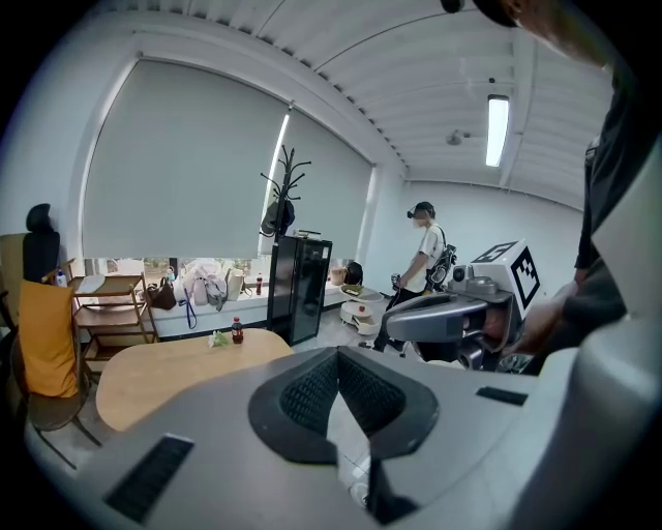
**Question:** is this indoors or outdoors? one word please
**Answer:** indoors

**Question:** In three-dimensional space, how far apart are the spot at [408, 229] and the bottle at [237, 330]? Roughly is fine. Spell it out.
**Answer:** three hundred twenty-five centimetres

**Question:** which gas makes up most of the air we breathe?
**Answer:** nitrogen

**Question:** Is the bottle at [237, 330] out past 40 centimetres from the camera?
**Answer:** yes

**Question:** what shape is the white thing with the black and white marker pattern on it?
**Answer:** a cube

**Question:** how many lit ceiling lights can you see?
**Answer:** there's one lit ceiling light.

